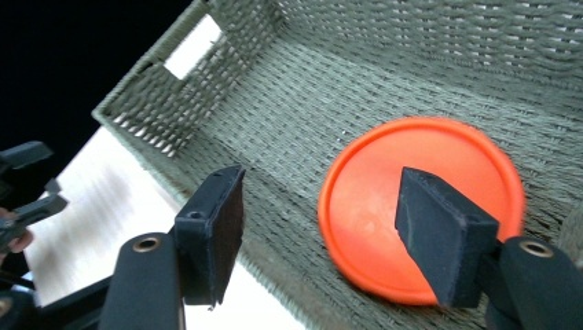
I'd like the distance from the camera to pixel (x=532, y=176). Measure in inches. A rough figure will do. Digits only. 9
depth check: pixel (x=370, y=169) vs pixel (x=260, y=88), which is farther pixel (x=260, y=88)
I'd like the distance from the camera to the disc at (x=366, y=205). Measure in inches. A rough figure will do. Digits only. 10
